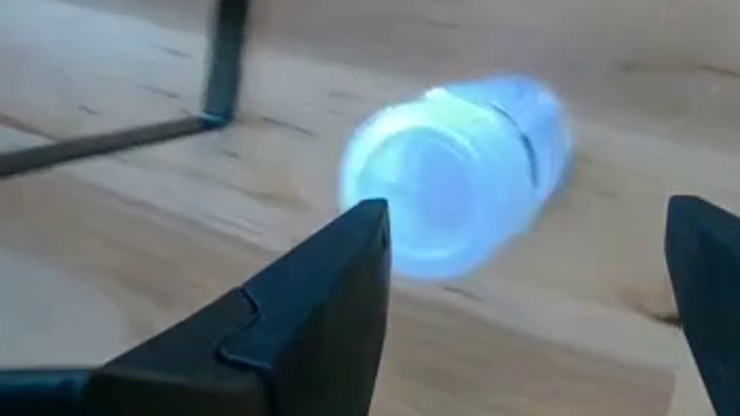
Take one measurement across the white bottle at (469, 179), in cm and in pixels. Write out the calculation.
Actual size ≈ 3.0 cm
Edge pixels: (411, 102), (512, 236)
Size in pixels = √((512 − 411)² + (236 − 102)²) = 168 px
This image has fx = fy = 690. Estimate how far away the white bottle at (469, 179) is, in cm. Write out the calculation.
Depth = focal length × actual size ÷ size in pixels = 690 × 3.0 ÷ 168 = 12.3 cm
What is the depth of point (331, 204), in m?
0.200
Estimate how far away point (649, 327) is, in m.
0.176
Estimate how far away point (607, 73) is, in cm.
17.2
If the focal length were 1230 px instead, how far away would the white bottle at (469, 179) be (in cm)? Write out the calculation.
Depth = focal length × actual size ÷ size in pixels = 1230 × 3.0 ÷ 168 = 22.0 cm
